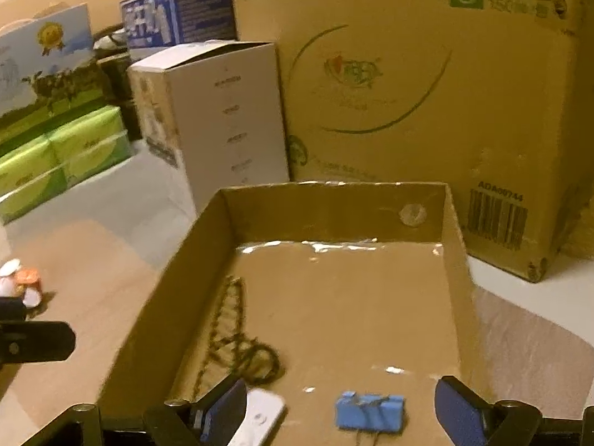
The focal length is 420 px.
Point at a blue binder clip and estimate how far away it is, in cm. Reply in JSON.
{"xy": [370, 413], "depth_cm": 24.4}
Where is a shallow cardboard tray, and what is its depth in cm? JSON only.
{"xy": [455, 233], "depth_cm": 30.4}
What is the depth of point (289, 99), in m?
0.435
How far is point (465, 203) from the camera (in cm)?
35.0
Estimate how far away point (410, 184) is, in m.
0.355
